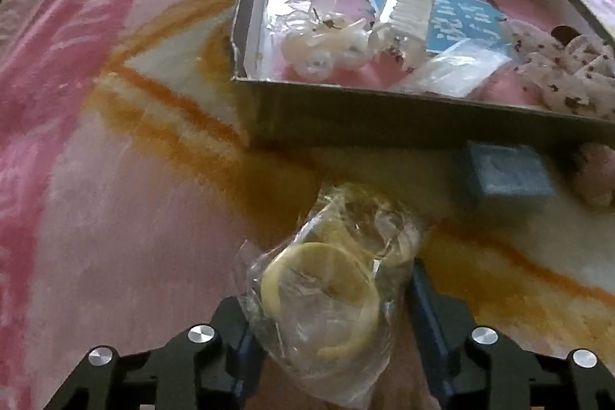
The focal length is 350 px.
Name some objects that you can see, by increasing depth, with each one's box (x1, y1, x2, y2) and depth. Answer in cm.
- yellow ring: [260, 242, 380, 359]; 9.8 cm
- small blue box: [465, 142, 556, 200]; 13.4 cm

